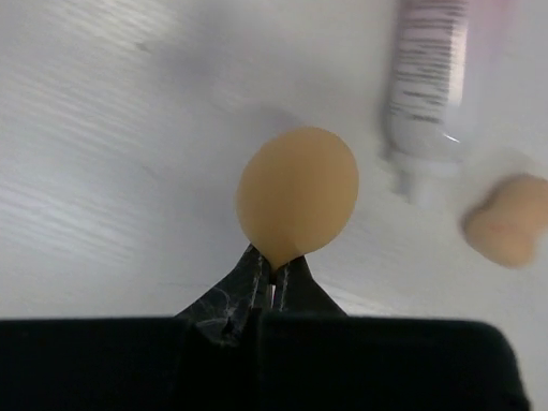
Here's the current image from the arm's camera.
In this image, the depth of the spot at (376, 111) is roughly 21.2 centimetres.
From the lens, the spot at (519, 108) is about 22.5 centimetres away.
The distance between the lens and the spot at (32, 17) is 17.5 centimetres.
The distance separating the spot at (200, 218) and the spot at (519, 108) is roughly 18.4 centimetres.
Seen from the camera, the peach sponge located at (297, 192) lies at a depth of 12.4 centimetres.
The camera sees the spot at (200, 218) at a depth of 21.6 centimetres.
Along the camera's viewing axis, the spot at (174, 78) is 19.1 centimetres out.
Of the spot at (536, 332) and the spot at (130, 138), the one in front from the camera's view is the spot at (130, 138).
